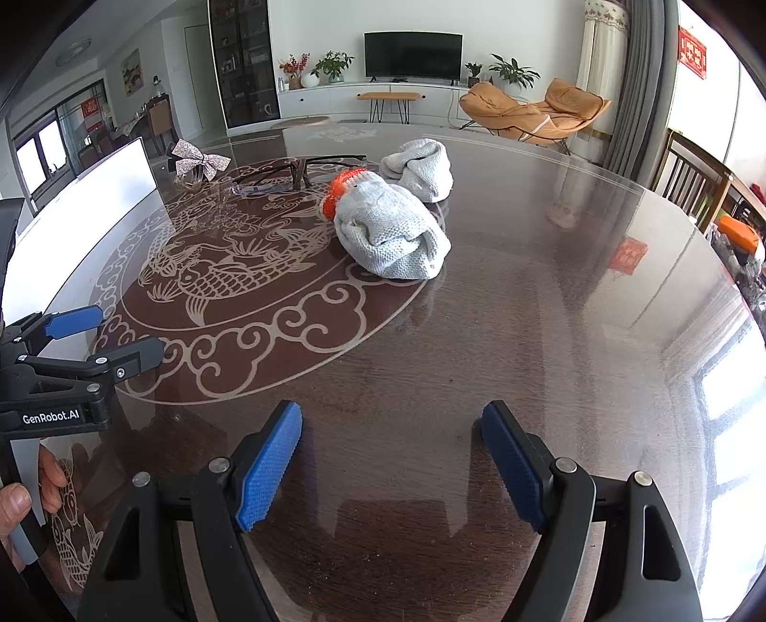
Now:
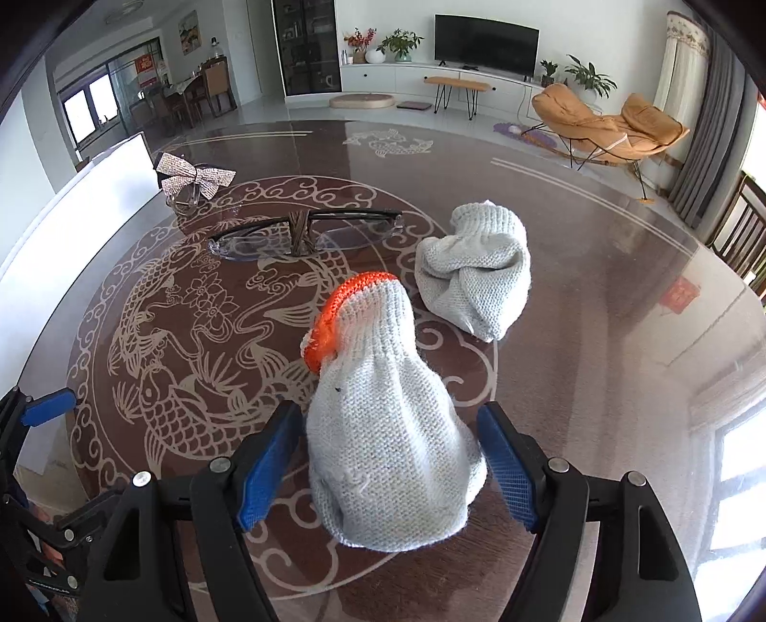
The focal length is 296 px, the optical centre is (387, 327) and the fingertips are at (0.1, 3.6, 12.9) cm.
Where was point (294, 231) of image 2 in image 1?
[296, 172]
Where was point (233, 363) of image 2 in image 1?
[264, 240]
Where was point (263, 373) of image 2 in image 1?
[288, 239]
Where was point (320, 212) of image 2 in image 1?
[313, 160]
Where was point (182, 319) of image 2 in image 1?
[212, 235]
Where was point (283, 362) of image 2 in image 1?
[302, 231]
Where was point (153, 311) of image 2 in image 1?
[182, 240]
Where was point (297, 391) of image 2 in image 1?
[316, 241]
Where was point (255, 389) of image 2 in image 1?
[285, 246]
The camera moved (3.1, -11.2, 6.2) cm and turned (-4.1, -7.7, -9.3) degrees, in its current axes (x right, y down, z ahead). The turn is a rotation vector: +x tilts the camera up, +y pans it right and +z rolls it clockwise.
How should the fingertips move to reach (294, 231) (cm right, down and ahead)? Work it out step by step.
Same point in image 1: (296, 172)
Lens distortion: too large to triangulate
Depth ≈ 17.1 cm
Right of the camera ≈ -5.9 cm
Down from the camera ≈ -6.0 cm
Offset = (right, down, depth) − fingertips = (-5.9, -6.0, 17.1) − (0.1, 3.6, 12.9) = (-6.0, -9.6, 4.2) cm
Between the fingers? no
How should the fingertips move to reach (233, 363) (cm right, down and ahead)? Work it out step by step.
Same point in image 1: (264, 240)
Lens distortion: too large to triangulate
Depth ≈ 14.4 cm
Right of the camera ≈ -8.4 cm
Down from the camera ≈ 1.9 cm
Offset = (right, down, depth) − fingertips = (-8.4, 1.9, 14.4) − (0.1, 3.6, 12.9) = (-8.5, -1.7, 1.5) cm
Between the fingers? no
